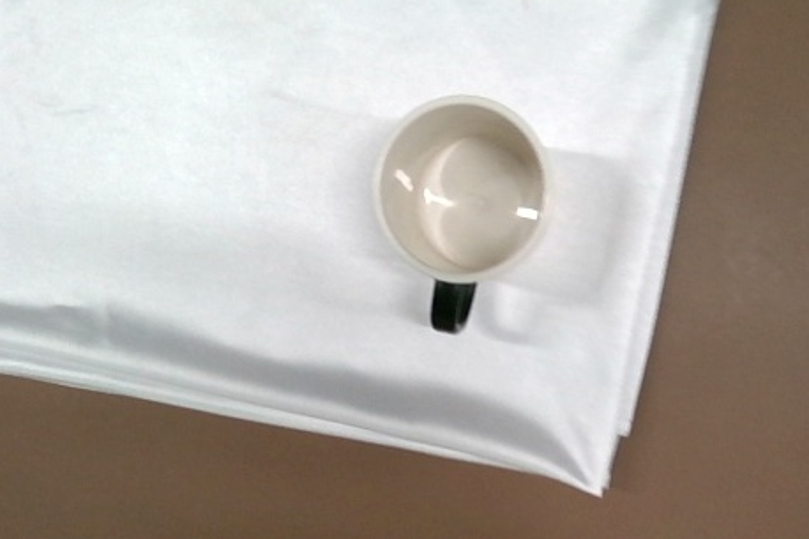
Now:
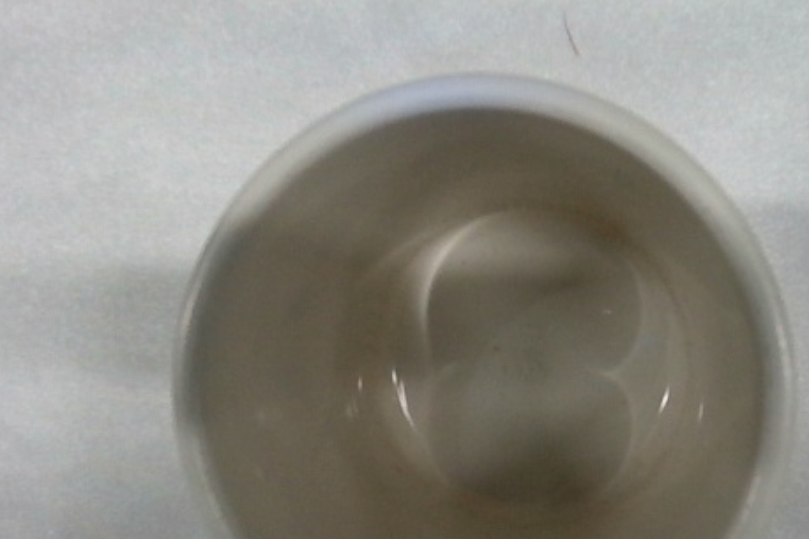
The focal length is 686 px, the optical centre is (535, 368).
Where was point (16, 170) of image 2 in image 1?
[269, 19]
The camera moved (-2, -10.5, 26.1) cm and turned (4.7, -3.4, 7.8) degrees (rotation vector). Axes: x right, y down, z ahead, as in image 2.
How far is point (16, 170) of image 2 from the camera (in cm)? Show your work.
In image 1: (269, 19)
Lens distortion: small
Without the rotation = (269, 19) rotated by (-4.7, 3.4, -7.8) degrees = (285, 128)
Disparity in x = 285 - 16 = 269 px
Pixels from centre = 285 - 535 = -250 px
Depth = (focal length × move right - pixels from centre × move ahead) / disparity = (686 × (-2) - (-250) × 26.1) / 269 = (-1372 - (-6525)) / 269 = 5153 / 269 = 19.2 cm
